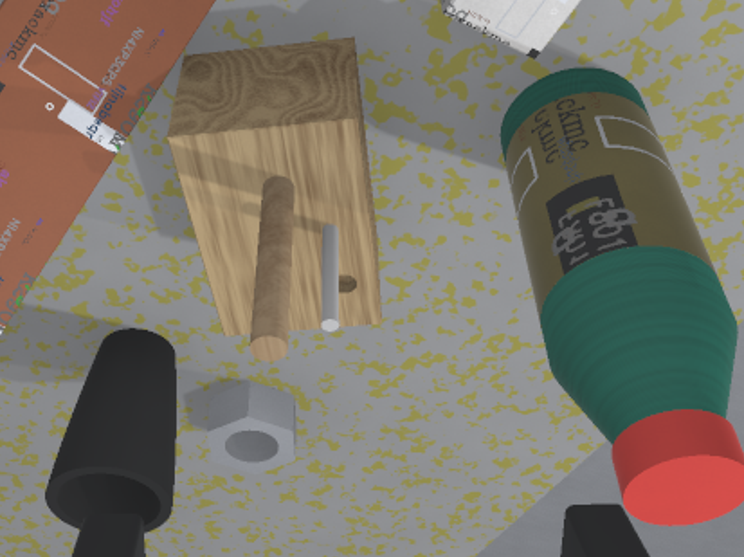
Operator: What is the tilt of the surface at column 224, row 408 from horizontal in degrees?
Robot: Approx. 90 deg
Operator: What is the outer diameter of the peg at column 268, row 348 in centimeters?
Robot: Approx. 1 cm
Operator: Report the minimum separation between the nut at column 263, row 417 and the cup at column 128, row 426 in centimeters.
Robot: Approx. 2 cm
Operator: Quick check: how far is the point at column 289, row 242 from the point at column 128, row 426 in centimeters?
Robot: Approx. 13 cm
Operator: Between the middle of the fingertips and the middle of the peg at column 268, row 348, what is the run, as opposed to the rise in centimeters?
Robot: Approx. 5 cm
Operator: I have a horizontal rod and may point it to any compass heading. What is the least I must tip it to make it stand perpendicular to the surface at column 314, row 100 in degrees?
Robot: Approx. 0 deg
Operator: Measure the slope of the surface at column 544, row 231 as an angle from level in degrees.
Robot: Approx. 90 deg
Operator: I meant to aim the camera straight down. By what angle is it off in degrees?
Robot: Approx. 45 deg
